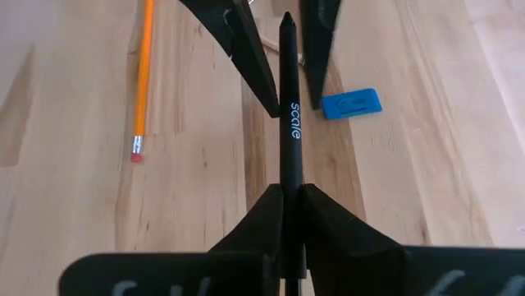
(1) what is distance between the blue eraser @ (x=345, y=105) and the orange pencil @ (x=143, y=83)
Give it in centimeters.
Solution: I'd say 17.2 cm.
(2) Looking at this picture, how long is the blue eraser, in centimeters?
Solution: About 4.8 cm, I think.
